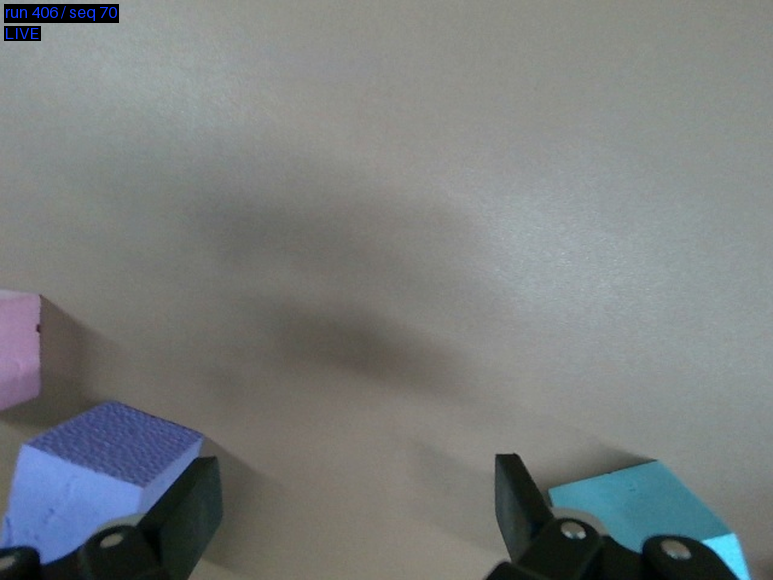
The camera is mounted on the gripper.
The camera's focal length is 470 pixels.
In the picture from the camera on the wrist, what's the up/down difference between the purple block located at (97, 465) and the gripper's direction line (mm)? Down 24 mm
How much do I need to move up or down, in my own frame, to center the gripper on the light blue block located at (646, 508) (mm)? Down 43 mm
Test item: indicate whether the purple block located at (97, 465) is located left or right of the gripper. Left
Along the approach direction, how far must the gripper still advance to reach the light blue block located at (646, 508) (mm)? 40 mm
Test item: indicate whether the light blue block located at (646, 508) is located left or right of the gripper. Right
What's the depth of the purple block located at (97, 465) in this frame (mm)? 208 mm
